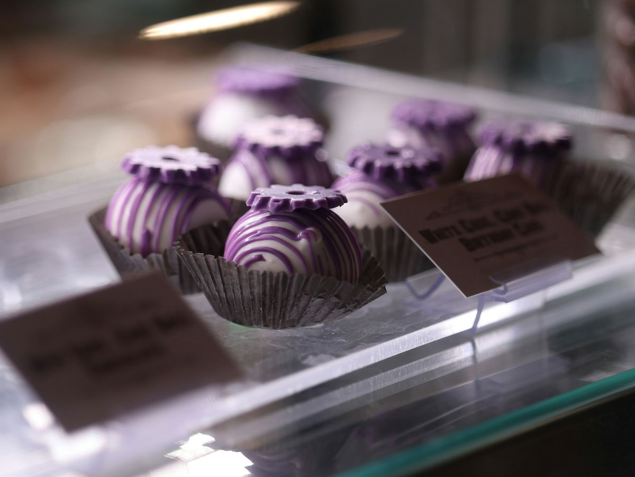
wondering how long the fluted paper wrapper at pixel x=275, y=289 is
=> roughly 6.1 centimeters
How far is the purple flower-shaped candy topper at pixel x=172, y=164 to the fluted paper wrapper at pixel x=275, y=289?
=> roughly 7.1 centimeters
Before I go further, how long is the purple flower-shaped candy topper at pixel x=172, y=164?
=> roughly 3.4 centimeters
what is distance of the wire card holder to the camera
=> roughly 36.6 centimeters
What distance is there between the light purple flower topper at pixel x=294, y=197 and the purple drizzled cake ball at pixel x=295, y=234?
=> roughly 1.2 centimeters
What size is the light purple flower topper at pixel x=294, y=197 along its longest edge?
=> roughly 3.1 centimeters
